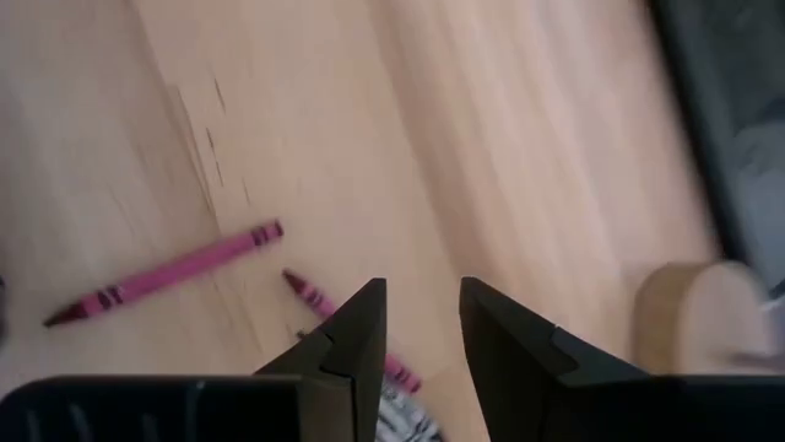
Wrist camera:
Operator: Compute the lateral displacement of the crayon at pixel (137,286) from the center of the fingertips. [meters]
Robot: Left by 0.112 m.
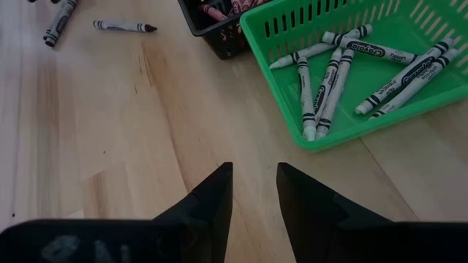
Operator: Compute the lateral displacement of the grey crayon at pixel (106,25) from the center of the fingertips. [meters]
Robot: Left by 0.170 m.
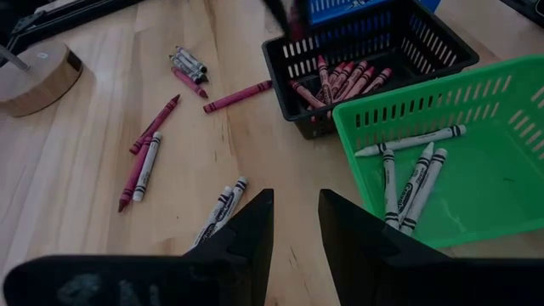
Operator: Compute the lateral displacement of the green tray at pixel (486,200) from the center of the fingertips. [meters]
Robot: Right by 0.145 m.
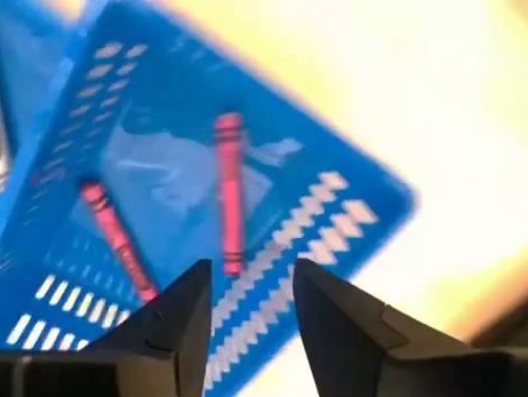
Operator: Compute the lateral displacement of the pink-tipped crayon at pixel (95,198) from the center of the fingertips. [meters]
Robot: Left by 0.068 m.
